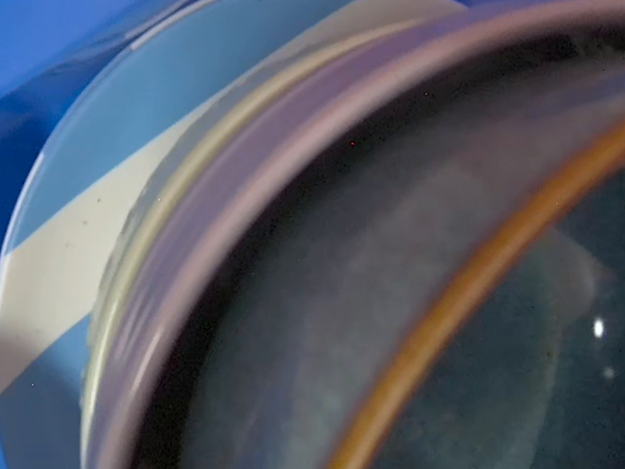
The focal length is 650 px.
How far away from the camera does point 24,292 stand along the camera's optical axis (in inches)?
6.76

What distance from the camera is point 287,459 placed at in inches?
2.87

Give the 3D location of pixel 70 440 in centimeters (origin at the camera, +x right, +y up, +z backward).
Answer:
(-7.1, -5.5, -18.9)

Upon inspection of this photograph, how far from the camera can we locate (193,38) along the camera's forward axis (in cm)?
17.5

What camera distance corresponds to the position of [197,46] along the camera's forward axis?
0.176 m

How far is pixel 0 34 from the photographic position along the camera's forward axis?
120 millimetres

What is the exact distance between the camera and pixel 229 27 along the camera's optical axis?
0.178 m

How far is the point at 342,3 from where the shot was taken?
0.188 m

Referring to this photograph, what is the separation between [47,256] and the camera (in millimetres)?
173

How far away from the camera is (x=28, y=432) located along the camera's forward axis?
0.181 m
